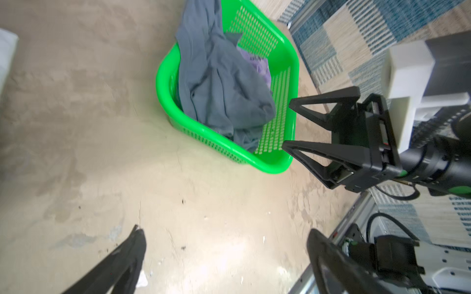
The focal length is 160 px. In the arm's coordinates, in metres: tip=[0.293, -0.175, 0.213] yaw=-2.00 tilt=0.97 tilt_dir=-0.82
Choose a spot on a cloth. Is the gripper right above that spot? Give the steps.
Cloth: at (226, 99)
Spot straight below the gripper: (160, 225)
Gap right in the image ≈ 0.076 m
Gap up in the image ≈ 0.200 m
Image right, in the arm's axes = (cos(yaw), sin(yaw)) = (cos(-2.00), sin(-2.00)) = (-0.416, -0.909)
Image up, in the arm's axes = (-sin(yaw), cos(yaw)) = (0.909, -0.416)
Move = gap right · image right + gap up · image up = 0.076 · (-0.416, -0.909) + 0.200 · (0.909, -0.416) = (0.150, -0.152) m
Goal = tip + move = (0.293, -0.175) + (0.150, -0.152) = (0.443, -0.327) m
Length of the move = √(0.150² + (-0.152)²) = 0.214 m
Lined up (within 0.02 m)? 0.214 ≥ 0.02, so no
